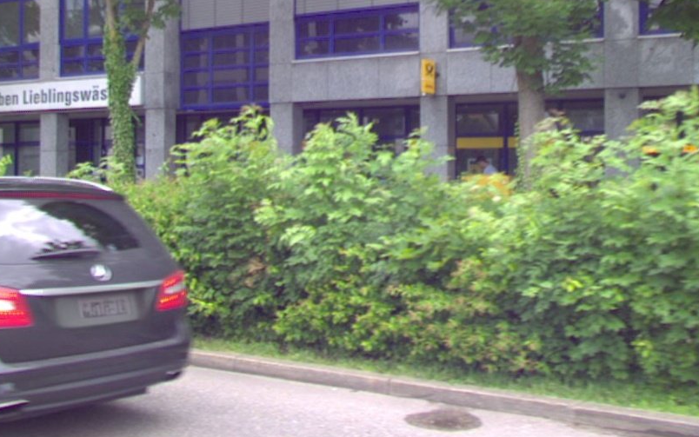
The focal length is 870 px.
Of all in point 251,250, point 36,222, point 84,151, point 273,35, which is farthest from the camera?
point 84,151

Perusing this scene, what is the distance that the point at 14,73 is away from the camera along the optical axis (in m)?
23.7

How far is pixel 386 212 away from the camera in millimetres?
7217

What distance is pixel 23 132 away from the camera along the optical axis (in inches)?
1085

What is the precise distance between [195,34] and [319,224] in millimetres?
15235

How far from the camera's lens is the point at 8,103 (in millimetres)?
23522

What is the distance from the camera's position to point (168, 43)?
21129 mm

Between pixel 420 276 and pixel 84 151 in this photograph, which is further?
pixel 84 151

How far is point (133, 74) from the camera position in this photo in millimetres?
16242

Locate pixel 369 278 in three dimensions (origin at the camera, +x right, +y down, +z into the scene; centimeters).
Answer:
(16, 45, 683)

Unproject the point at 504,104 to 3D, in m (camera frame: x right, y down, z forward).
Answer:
(3.50, -2.51, 19.59)

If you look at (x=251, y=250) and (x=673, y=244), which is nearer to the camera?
(x=251, y=250)

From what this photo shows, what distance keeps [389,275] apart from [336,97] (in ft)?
40.7

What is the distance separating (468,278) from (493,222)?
471 millimetres

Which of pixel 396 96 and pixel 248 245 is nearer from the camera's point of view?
pixel 248 245

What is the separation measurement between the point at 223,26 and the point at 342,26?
355 cm

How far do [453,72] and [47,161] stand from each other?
1179 cm

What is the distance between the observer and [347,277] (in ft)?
22.7

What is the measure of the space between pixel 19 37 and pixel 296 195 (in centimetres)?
1863

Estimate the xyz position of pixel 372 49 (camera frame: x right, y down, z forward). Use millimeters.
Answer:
(487, -3521, 18432)

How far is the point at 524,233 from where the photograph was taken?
5.76 metres

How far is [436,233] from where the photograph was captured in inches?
261

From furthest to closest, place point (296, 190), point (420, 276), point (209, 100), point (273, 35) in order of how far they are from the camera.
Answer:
point (209, 100)
point (273, 35)
point (296, 190)
point (420, 276)
